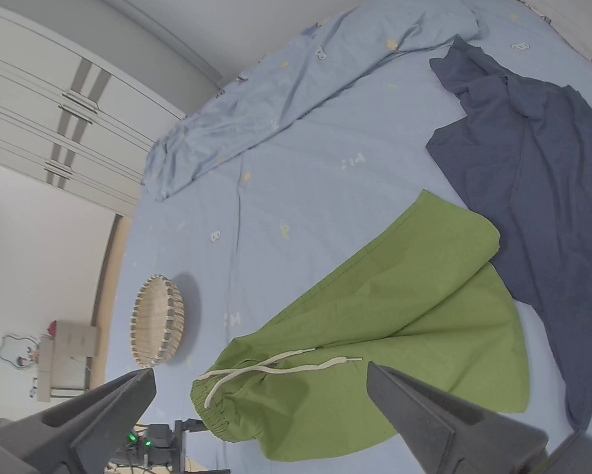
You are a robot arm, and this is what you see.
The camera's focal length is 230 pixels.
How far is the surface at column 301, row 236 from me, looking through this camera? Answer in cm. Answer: 46.6 cm
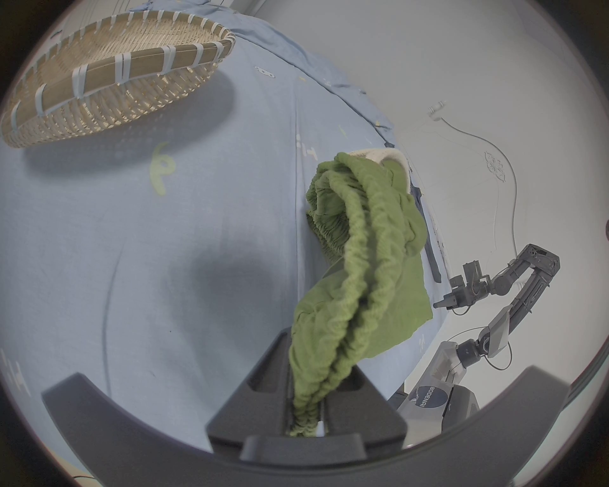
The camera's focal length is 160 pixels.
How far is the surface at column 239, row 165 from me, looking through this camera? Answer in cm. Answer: 14.5 cm
